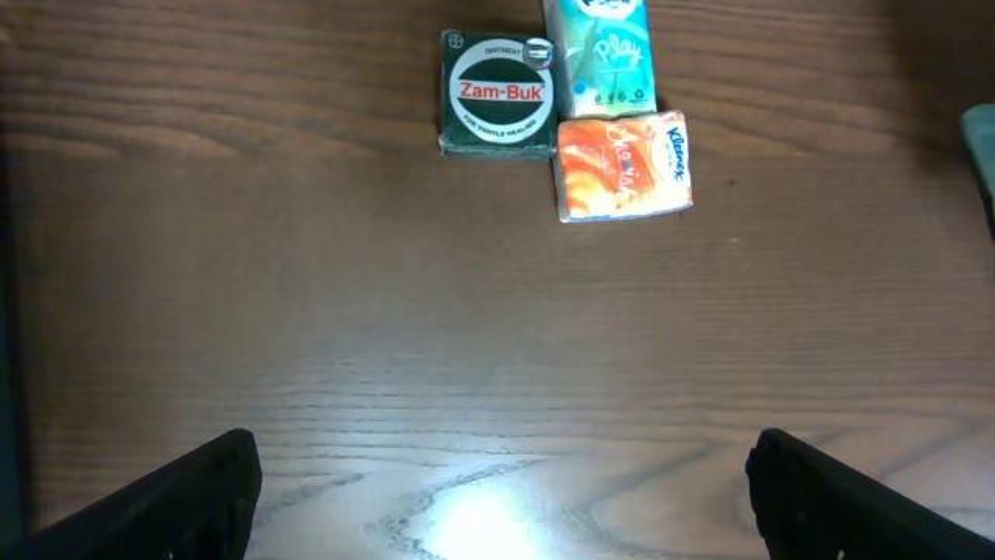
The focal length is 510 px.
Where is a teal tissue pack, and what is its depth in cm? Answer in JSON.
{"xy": [596, 28], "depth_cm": 26.8}
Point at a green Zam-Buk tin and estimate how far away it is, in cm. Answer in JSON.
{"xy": [499, 103], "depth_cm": 26.9}
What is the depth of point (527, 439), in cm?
30.1
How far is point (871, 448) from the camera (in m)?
0.331
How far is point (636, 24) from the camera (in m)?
0.270
